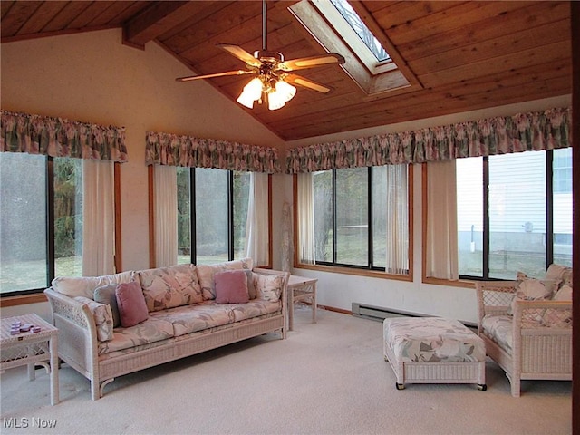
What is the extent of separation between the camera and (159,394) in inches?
128

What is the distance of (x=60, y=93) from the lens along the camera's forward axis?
4152 mm

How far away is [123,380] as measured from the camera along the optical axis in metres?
3.53

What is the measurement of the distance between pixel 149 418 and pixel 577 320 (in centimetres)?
263

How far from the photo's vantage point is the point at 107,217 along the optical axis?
4.42m

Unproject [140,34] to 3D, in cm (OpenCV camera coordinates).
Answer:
(-158, -192, 438)

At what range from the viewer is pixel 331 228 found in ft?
20.2

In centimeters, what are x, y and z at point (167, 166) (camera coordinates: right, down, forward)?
(-146, -61, 497)

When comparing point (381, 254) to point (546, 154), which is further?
point (381, 254)

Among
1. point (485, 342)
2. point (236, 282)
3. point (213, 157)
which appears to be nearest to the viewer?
point (485, 342)

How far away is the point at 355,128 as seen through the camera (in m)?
5.63

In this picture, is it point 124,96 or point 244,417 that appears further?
point 124,96

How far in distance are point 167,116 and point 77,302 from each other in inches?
101

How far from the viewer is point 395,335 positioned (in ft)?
11.5

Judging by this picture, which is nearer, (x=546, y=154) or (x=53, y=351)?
(x=53, y=351)

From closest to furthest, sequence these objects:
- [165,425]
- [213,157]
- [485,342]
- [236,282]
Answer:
[165,425]
[485,342]
[236,282]
[213,157]

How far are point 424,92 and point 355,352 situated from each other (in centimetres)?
285

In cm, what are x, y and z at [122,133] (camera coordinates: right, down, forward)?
(-181, -91, 450)

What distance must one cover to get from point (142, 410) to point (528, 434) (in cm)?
260

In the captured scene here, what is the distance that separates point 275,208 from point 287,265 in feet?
2.93

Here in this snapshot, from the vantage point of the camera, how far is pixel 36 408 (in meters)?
3.01

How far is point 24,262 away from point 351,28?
4.05m

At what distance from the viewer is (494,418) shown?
2865 mm
